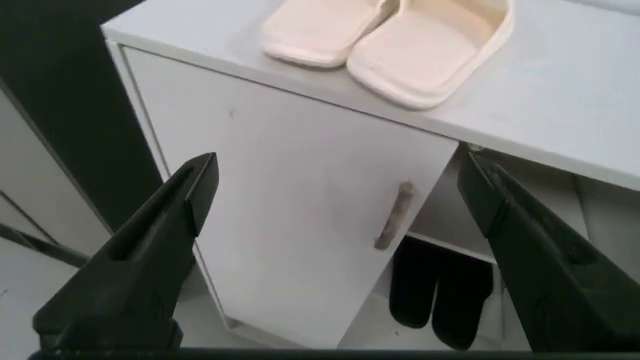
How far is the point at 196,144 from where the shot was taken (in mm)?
362

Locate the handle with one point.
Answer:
[393,217]

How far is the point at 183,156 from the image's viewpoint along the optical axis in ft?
1.256
